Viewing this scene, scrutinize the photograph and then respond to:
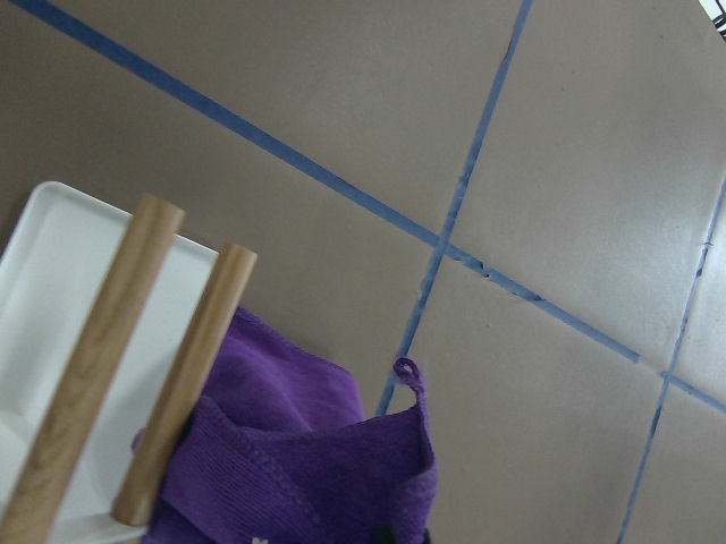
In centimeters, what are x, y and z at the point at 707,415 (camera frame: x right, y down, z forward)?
(45.8, 18.7, 70.0)

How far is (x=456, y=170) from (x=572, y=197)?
0.150 metres

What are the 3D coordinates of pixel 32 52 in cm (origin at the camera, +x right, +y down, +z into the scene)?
(-16.9, -11.3, 26.7)

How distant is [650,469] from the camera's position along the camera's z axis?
63.3cm

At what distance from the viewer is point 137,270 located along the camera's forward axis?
0.597 feet

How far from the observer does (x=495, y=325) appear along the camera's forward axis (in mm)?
467

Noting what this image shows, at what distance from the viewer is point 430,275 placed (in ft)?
1.386

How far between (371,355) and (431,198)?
13.1cm

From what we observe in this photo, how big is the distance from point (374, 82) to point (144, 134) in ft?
0.539

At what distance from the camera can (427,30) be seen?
39.8 centimetres

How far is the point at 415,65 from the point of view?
396 millimetres

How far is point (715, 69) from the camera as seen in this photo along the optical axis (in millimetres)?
632

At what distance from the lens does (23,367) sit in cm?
27.7

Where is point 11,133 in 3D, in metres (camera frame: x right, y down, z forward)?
(-0.178, -0.072, 0.266)

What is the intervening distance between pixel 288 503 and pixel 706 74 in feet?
2.263

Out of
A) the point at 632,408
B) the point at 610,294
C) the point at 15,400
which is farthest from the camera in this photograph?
the point at 632,408

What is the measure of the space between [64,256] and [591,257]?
46.4 centimetres

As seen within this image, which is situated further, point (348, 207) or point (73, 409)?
point (348, 207)

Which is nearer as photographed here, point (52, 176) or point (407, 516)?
point (407, 516)

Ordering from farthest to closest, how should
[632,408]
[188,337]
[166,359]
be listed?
[632,408], [166,359], [188,337]

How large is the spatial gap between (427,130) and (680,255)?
1.315 feet

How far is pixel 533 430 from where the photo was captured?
50.8cm

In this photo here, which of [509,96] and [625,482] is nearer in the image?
[509,96]
